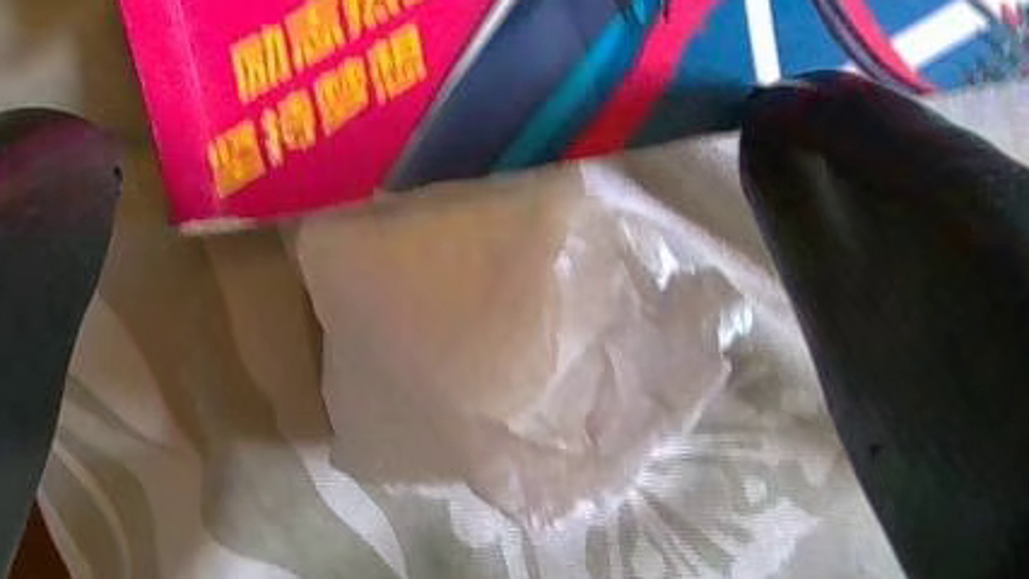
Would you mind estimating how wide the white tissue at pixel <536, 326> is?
about 0.053 m

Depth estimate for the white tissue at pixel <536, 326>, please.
about 0.109 m

